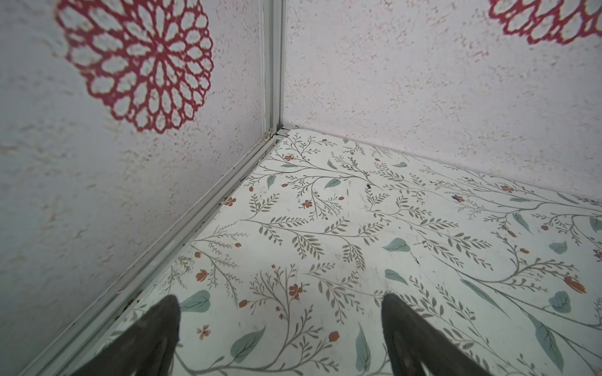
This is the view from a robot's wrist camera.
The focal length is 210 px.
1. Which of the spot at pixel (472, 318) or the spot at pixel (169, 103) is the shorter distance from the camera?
Of the spot at pixel (472, 318) and the spot at pixel (169, 103), the shallower in depth is the spot at pixel (472, 318).
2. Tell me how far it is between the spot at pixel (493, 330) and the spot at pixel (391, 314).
The distance of the spot at pixel (493, 330) from the spot at pixel (391, 314) is about 18.8 centimetres.
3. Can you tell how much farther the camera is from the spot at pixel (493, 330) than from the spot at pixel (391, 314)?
Subtracting the depth of the spot at pixel (391, 314) from that of the spot at pixel (493, 330) gives 10.0 centimetres.
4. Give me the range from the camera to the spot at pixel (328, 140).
From where the picture was taken, the spot at pixel (328, 140) is about 41.5 centimetres away.
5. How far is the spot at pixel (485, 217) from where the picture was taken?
The z-distance from the camera to the spot at pixel (485, 217) is 27.9 centimetres.
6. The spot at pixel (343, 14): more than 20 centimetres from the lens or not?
Yes
